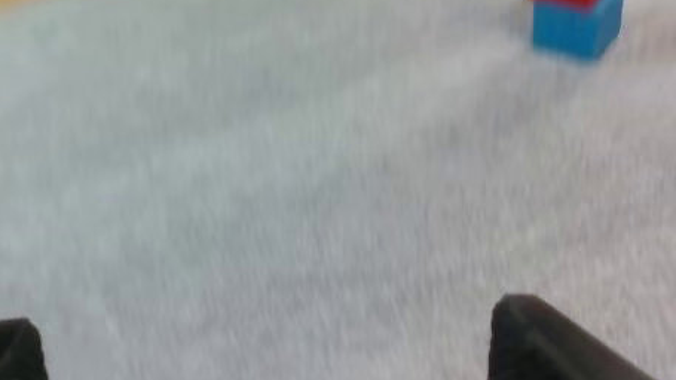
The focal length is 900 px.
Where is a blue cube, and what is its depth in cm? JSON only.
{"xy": [581, 33], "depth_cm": 53.7}
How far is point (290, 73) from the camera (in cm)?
58.8
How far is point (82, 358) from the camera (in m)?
0.43
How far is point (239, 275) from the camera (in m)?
0.46
